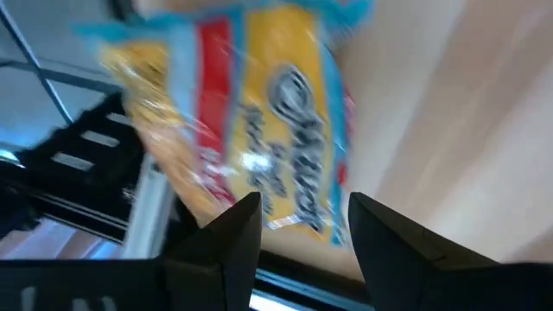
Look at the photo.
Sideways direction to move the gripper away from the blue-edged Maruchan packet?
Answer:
right
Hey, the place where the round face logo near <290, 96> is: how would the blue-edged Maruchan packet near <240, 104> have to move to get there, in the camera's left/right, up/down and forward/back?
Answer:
right by 1.9 centimeters; up by 0.1 centimeters; back by 0.7 centimeters
